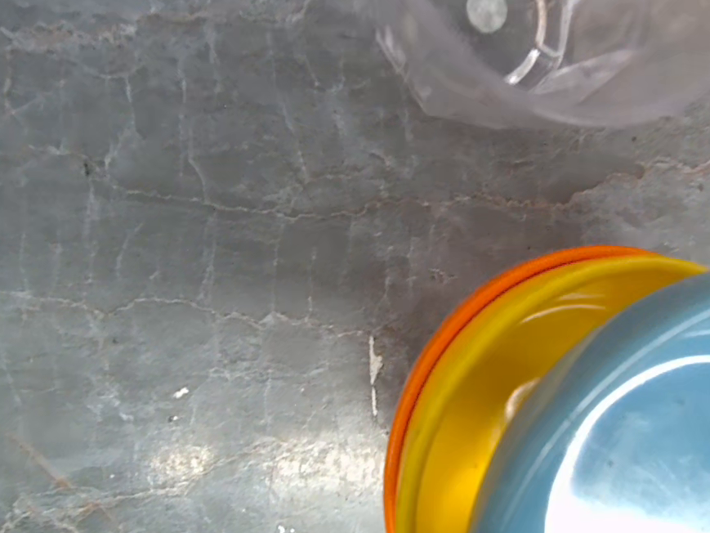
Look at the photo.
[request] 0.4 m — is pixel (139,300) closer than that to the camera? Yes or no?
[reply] Yes
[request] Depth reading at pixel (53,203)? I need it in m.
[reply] Roughly 0.180 m
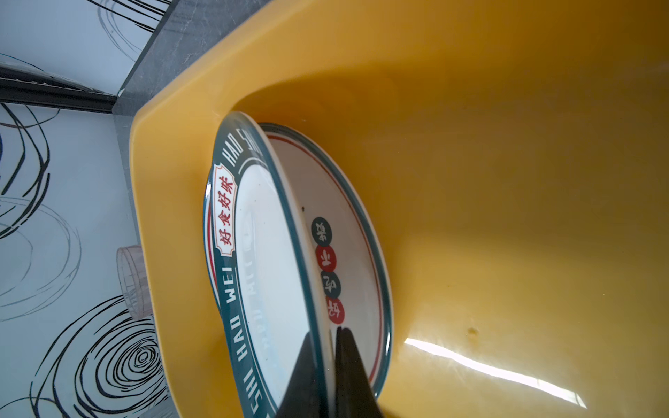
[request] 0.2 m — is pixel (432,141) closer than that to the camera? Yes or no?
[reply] Yes
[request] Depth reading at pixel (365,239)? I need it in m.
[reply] Roughly 0.142 m
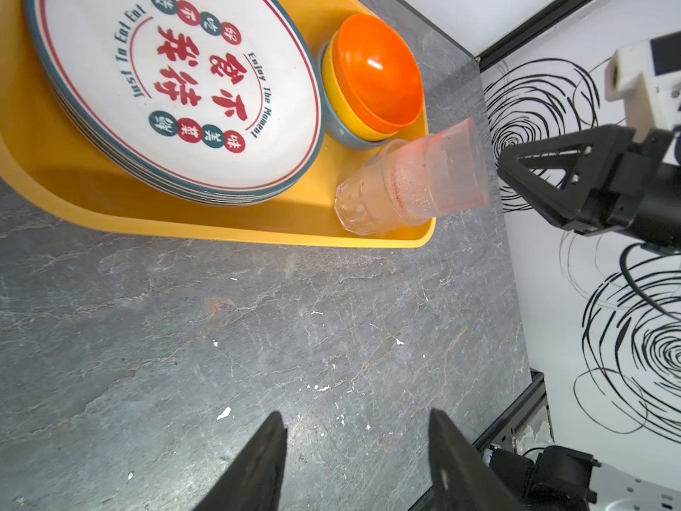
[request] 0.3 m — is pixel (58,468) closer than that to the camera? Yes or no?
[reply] Yes
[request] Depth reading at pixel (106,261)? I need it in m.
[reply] Roughly 0.213 m
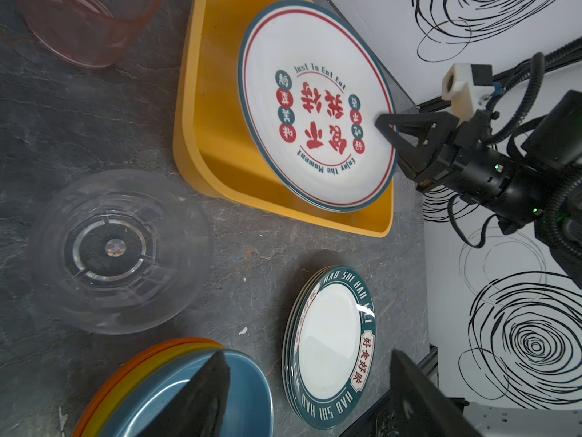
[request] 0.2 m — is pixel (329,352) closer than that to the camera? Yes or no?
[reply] No
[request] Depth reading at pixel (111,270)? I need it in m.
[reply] Roughly 0.207 m
